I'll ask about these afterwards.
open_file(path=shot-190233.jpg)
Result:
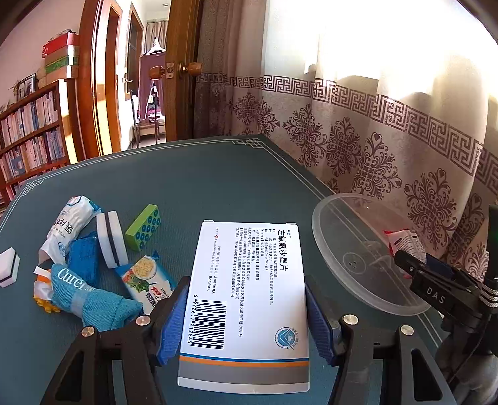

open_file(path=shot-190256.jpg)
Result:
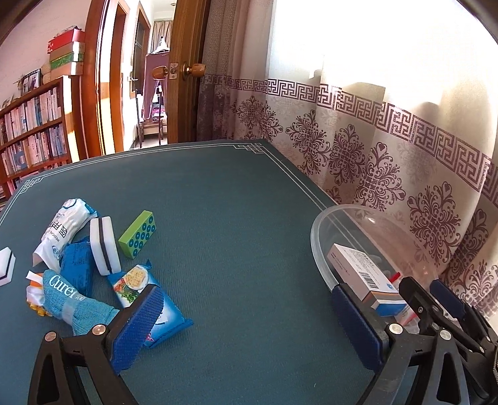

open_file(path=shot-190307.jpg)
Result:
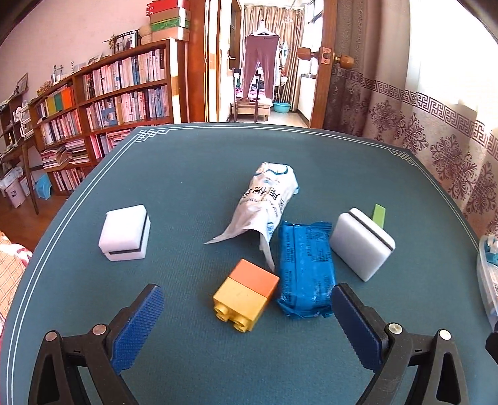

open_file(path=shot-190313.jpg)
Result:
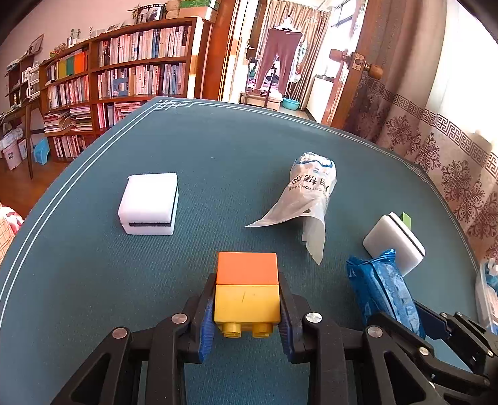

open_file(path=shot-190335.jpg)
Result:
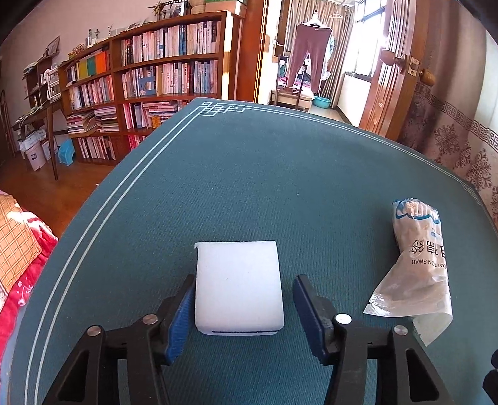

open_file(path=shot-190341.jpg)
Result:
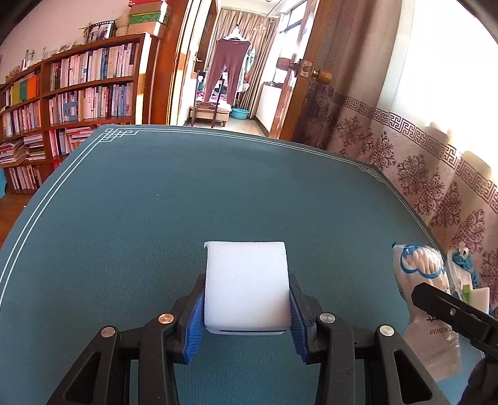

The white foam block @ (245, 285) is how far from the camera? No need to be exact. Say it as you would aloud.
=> ninety-seven millimetres
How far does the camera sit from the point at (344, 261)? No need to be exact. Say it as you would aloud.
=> two hundred sixteen millimetres
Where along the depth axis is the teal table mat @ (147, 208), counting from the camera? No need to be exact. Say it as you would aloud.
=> two hundred nine millimetres
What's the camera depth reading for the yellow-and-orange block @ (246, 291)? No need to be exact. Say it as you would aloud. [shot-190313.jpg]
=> ninety-one millimetres
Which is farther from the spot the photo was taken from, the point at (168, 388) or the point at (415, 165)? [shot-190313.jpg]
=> the point at (415, 165)
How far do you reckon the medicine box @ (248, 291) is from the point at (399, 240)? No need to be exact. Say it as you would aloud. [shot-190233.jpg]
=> two hundred six millimetres
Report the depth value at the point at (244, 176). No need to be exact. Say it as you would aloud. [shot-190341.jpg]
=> three hundred seven millimetres
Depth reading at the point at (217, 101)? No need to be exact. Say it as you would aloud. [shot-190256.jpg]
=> eight hundred fifty-six millimetres
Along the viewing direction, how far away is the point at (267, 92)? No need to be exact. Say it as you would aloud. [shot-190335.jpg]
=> two thousand five hundred fifty-five millimetres
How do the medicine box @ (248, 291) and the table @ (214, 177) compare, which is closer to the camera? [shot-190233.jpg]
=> the medicine box
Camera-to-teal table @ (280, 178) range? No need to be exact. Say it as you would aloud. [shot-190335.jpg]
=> two hundred six millimetres
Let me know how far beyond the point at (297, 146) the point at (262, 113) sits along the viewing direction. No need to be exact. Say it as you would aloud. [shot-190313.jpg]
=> ninety-one millimetres
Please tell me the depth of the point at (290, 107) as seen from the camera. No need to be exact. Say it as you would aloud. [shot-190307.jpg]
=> three thousand eight hundred seventy-three millimetres
